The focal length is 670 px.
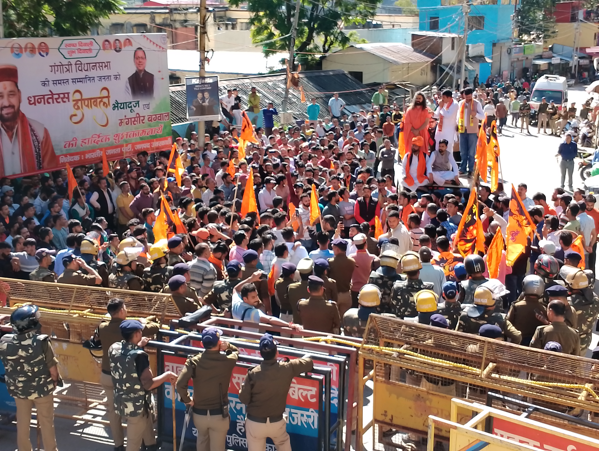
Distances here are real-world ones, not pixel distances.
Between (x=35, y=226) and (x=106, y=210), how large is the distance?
2.39 m

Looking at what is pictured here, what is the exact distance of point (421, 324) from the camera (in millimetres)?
6219

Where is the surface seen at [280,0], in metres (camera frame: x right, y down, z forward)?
(-0.94, -10.98, 32.69)

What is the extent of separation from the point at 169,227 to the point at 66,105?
611 cm

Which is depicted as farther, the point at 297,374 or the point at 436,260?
the point at 436,260

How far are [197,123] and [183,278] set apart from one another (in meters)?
13.7

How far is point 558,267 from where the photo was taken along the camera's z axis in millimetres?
7562

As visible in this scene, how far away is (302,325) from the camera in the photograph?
706 cm

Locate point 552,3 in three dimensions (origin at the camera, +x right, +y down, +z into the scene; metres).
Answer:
(22.05, -19.38, 58.56)

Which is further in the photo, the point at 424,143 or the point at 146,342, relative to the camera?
the point at 424,143

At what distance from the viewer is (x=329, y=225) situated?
9.58 meters

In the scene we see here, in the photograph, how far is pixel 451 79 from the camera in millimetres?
39156

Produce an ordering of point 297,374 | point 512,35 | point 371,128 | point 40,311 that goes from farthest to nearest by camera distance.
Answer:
point 512,35
point 371,128
point 40,311
point 297,374

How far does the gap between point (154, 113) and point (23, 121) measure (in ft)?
11.7

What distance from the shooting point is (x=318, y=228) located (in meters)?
11.2

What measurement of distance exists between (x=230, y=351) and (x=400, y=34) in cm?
4815

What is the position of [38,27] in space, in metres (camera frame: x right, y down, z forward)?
(-7.00, -5.30, 17.98)

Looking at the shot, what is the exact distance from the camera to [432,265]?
805cm

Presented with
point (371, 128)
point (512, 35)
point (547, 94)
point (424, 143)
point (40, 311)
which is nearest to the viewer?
point (40, 311)

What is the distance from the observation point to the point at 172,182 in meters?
12.8

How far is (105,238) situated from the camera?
397 inches

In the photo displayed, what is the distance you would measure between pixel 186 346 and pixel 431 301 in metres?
2.41

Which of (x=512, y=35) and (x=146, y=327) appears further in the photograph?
(x=512, y=35)
